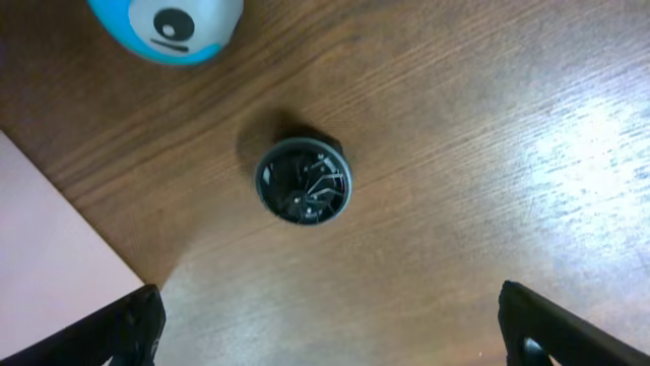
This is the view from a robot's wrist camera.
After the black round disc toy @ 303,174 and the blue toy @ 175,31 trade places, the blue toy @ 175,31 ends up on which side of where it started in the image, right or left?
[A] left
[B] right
B
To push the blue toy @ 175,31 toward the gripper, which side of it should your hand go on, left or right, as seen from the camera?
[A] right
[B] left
B
